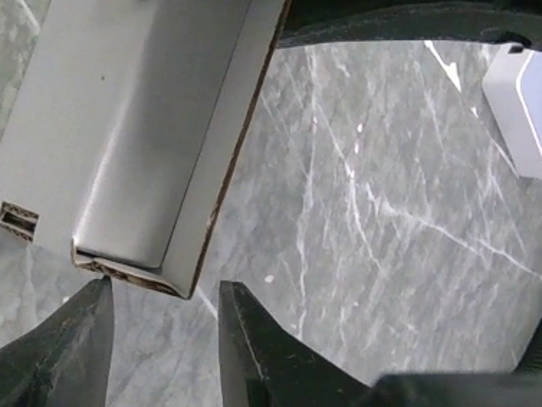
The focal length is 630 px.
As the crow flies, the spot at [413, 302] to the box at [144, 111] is 296 millimetres.
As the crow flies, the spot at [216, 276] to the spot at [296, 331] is 69 millimetres.
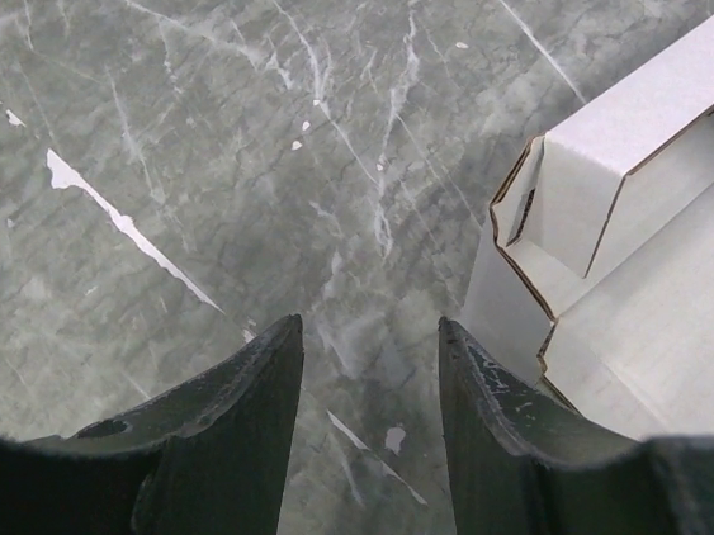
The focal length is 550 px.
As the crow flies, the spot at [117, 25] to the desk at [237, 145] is 91 millimetres.
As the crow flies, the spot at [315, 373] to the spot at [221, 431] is 111 millimetres.
